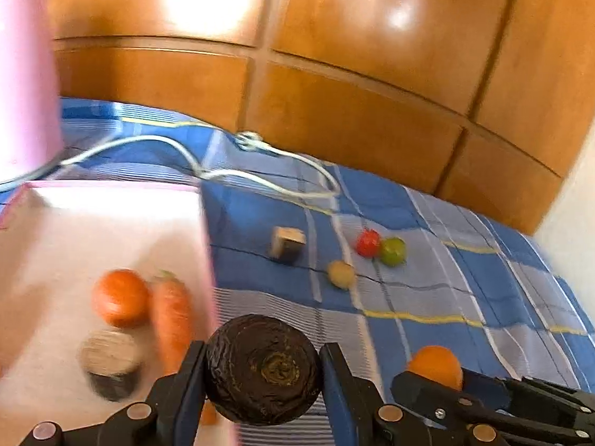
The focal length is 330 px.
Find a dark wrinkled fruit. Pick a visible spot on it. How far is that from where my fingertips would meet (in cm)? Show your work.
Where the fingertips would meet: at (262, 348), depth: about 13.1 cm
Dark wrinkled fruit: at (264, 367), depth: about 10.4 cm
Ahead = object depth - fingertip depth = 10.4 - 13.1 = -2.7 cm
Right of the fingertips: about 0.1 cm
Down from the fingertips: about -0.1 cm
Straight-line distance = sqrt(ahead^2 + right^2 + down^2) = sqrt((-2.7)^2 + 0.1^2 + (-0.1)^2) = 2.7 cm
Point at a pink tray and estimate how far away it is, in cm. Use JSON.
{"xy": [23, 297], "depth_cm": 19.8}
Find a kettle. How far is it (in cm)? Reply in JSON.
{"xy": [8, 100], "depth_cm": 23.6}
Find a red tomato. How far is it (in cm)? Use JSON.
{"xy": [370, 238], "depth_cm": 34.1}
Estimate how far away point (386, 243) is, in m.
0.34
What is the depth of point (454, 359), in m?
0.16
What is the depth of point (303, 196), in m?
0.37
